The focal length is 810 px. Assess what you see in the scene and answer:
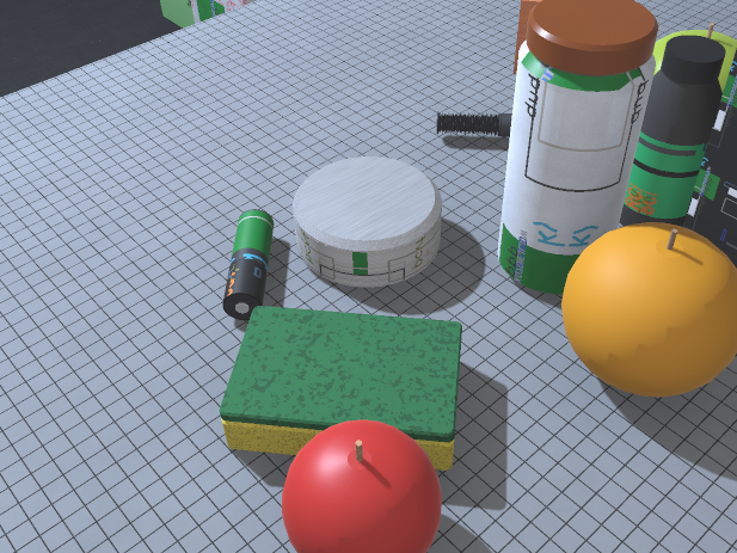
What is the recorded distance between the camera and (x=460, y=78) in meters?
0.62

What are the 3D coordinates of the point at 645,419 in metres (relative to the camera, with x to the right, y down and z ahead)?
(0.131, 0.068, 0.386)

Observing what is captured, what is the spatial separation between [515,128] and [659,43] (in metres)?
0.18

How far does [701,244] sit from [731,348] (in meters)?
0.05

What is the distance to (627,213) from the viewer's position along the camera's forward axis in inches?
18.90

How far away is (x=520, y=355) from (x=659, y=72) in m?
0.17

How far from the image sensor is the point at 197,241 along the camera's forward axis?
0.49 meters

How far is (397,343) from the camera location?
0.39m

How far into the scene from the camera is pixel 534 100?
0.37 meters

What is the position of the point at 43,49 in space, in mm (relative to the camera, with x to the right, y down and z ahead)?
(-779, -544, 1938)

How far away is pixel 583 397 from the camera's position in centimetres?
39.7

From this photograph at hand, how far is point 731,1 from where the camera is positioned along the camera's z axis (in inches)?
27.62

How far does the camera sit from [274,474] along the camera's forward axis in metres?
0.37

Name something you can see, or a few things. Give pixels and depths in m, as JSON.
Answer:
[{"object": "can", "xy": [368, 221], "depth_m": 0.443}, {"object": "sponge", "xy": [342, 379], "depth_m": 0.372}, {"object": "jar", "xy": [572, 130], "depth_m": 0.369}, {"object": "battery", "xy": [249, 264], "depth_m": 0.441}]
